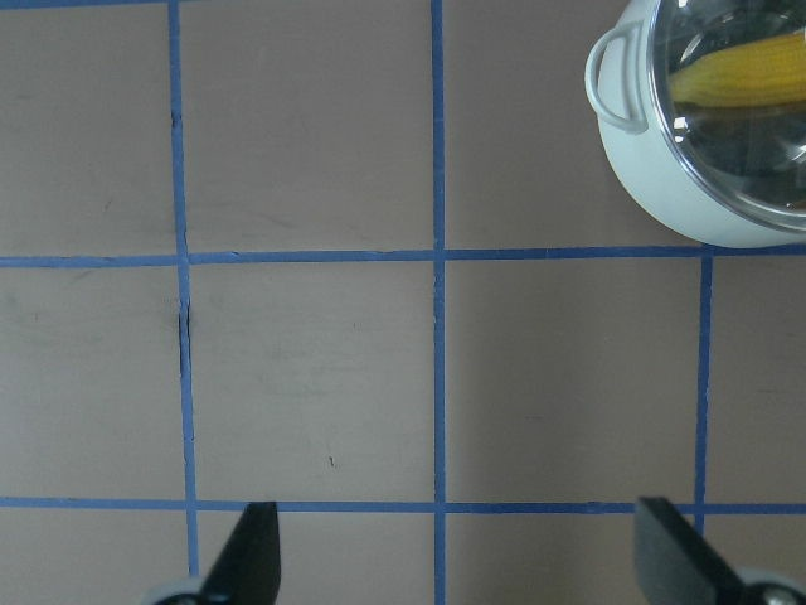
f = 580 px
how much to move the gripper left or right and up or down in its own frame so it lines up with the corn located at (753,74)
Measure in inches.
9.5in to the right and 7.7in up

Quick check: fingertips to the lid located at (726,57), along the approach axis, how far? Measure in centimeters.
29.0cm

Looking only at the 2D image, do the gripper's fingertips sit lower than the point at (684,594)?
no

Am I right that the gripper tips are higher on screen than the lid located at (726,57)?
no

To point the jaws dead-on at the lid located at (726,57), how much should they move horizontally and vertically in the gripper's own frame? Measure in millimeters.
223mm to the right and 210mm up

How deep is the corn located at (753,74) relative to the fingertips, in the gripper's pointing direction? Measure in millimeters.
285mm

